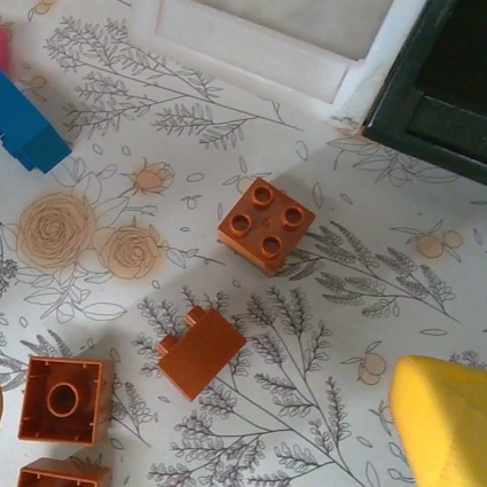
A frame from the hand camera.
How far sideways must you move the gripper to be aligned with the studs-up brick located at [267, 224] (mm)? Roughly is fine. Return JSON. Count left as positive.
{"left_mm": -33}
Along the approach axis only, how far from the fingertips to the studs-up brick located at [267, 224] (mm)? Roughly is fine. Return JSON.
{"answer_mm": 105}
What is the distance that the fingertips are from the tipped brick located at [201, 352] (mm)? Roughly is fine. Return JSON.
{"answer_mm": 80}
